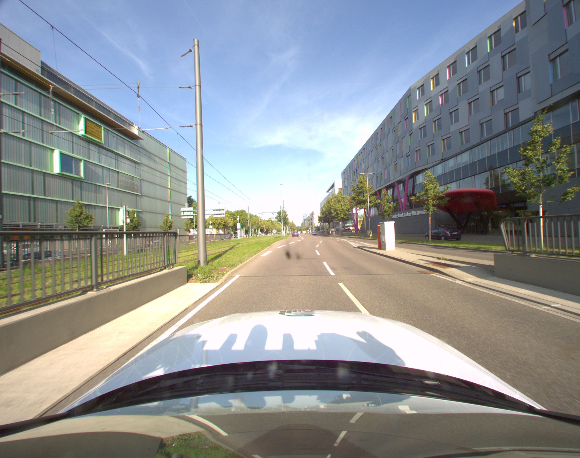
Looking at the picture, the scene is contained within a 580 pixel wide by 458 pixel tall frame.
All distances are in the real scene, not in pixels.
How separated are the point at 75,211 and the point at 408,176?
55383 mm

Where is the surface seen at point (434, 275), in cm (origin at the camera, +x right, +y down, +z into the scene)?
(440, 149, 678)

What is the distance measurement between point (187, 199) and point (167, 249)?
7863 centimetres

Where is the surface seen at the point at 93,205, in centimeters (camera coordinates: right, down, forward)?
(-3428, -380, 3711)

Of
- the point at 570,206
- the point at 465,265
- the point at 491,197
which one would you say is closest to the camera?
the point at 465,265

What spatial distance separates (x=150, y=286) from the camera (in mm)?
4766

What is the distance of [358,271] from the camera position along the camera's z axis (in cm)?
774

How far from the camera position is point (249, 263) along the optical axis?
980 centimetres

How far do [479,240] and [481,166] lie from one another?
47.2 ft

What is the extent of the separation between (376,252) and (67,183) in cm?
4516

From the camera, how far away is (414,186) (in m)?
43.7

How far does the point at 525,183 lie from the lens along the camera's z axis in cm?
1227

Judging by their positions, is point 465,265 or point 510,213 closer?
point 465,265

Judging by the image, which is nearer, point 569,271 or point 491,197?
point 569,271

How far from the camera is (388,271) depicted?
760 centimetres

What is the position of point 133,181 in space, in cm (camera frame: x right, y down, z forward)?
(-3449, -984, 4671)

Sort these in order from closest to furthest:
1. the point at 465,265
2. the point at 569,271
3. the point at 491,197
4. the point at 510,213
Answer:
the point at 569,271 < the point at 465,265 < the point at 491,197 < the point at 510,213

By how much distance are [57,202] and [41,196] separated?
222cm

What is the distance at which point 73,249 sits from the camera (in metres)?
3.40

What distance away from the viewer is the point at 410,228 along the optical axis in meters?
43.7

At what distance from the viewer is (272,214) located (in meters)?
62.1

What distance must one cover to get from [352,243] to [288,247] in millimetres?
7285

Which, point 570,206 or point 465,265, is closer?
point 465,265
